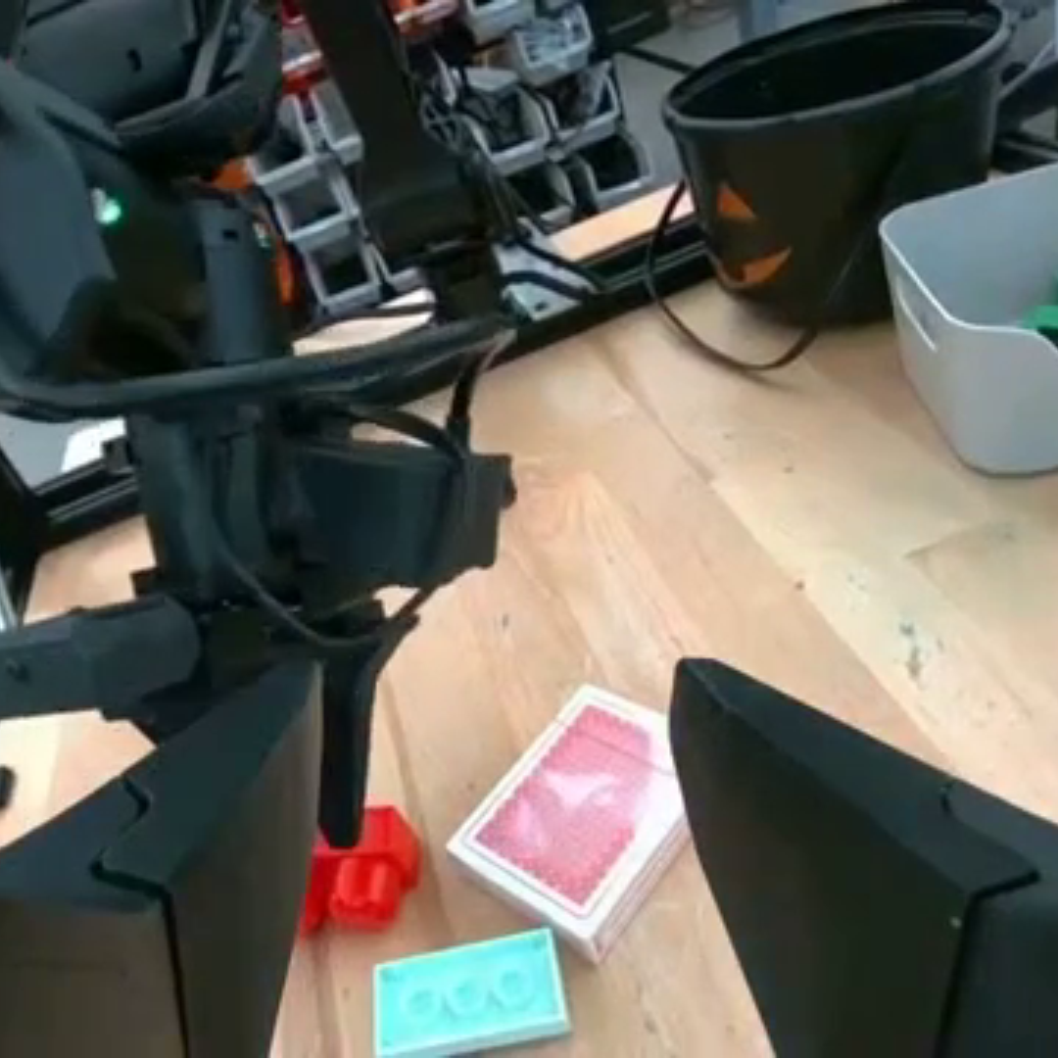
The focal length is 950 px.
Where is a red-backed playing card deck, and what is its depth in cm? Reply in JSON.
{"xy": [571, 836], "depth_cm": 33.8}
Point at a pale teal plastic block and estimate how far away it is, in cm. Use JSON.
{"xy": [468, 997], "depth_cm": 31.3}
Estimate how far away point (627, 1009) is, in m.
0.303
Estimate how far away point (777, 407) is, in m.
0.522
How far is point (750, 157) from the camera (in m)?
0.493
